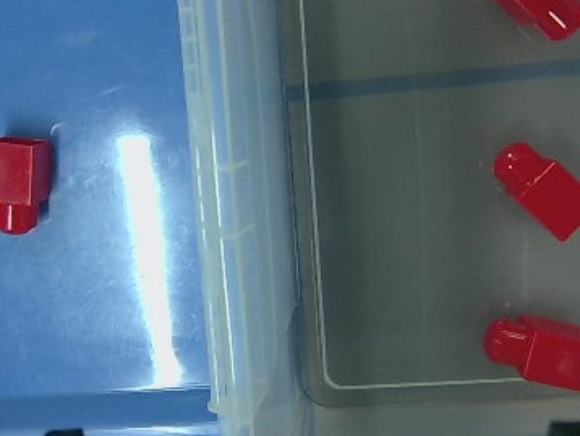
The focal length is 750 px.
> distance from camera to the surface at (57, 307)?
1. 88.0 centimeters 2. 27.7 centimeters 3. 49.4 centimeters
3.
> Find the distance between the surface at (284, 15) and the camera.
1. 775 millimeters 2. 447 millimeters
2.
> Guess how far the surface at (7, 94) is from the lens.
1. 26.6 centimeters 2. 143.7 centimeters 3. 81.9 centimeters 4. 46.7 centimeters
4.
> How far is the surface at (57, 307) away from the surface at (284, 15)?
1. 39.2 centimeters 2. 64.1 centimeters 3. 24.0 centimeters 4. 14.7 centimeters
3.
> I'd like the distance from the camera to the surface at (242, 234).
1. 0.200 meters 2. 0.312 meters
2.
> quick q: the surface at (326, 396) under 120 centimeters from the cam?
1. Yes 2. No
1.
